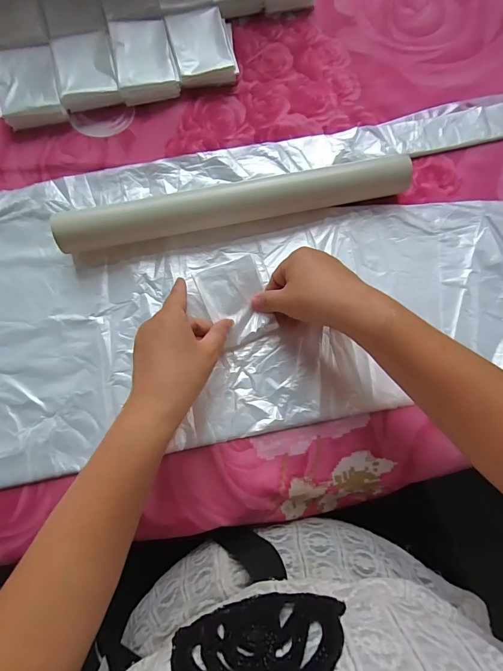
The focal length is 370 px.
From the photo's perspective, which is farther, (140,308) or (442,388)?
(140,308)

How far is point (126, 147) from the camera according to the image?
0.416 metres

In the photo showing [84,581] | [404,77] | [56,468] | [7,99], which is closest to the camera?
[84,581]

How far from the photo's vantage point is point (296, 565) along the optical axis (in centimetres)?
32.3

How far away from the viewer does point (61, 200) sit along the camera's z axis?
1.284 feet

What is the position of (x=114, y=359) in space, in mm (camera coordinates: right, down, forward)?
(-134, 24, 362)

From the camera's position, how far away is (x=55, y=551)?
23.8 centimetres

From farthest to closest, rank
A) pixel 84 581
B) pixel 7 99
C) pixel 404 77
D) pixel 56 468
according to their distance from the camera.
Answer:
pixel 404 77 > pixel 7 99 > pixel 56 468 > pixel 84 581

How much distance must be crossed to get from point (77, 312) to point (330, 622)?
1.082 ft

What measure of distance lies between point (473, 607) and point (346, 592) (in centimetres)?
16.6

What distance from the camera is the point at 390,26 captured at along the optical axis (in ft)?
1.480

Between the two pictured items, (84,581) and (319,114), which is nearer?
(84,581)

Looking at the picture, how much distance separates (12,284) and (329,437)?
34.8cm

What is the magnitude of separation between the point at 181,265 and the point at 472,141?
353mm

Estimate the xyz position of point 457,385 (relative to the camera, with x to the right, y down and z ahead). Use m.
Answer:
(0.142, 0.034, 0.254)

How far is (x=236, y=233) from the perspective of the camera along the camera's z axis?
0.394 meters

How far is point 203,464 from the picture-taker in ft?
1.129

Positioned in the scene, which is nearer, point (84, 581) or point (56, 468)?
point (84, 581)

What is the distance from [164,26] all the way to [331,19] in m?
0.205

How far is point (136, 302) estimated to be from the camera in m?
0.371

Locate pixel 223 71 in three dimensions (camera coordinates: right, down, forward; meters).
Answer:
(-0.032, -0.300, 0.420)

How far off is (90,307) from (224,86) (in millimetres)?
303

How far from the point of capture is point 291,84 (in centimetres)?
43.5
